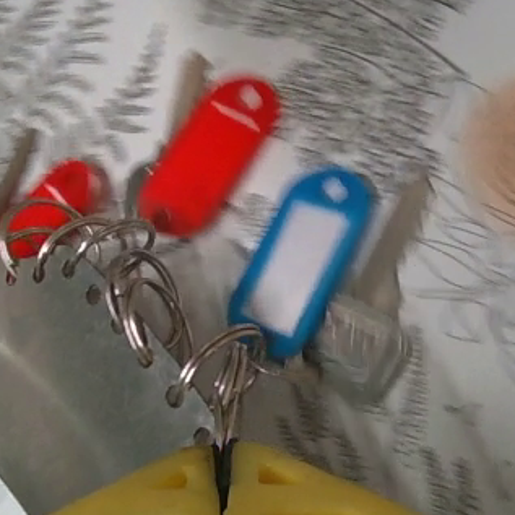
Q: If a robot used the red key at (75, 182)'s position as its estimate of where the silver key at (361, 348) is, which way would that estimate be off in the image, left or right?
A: Left
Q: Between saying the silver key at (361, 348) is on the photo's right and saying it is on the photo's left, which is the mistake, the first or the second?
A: The second
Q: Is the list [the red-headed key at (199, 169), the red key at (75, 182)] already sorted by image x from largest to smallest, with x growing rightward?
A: Yes
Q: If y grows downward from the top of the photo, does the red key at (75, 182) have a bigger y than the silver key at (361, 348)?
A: No
